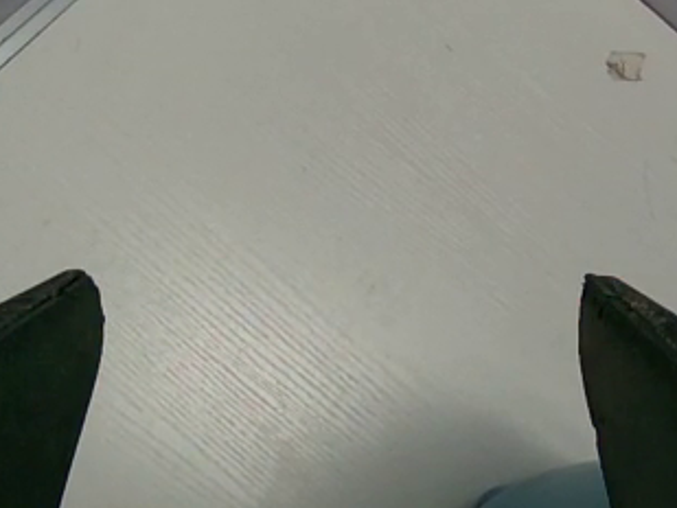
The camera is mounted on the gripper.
Input: Which is closer to the camera if you compare the surface at [110, 298] and the surface at [426, 110]?
Output: the surface at [110, 298]
Input: In this picture, how far from the camera is the surface at [388, 498]?
Output: approx. 443 millimetres
Input: What's the camera's distance to the surface at [257, 487]?
Output: approx. 427 millimetres
Input: Distance of the surface at [110, 298] relative to the surface at [388, 498]?
Output: approx. 171 millimetres
Input: what is distance of the surface at [627, 237] to the camera
Output: approx. 517 millimetres
Input: please estimate depth for the surface at [307, 355]
Output: approx. 448 millimetres
Input: How far is the surface at [104, 7] from me, looking through this camera?
Output: approx. 462 millimetres
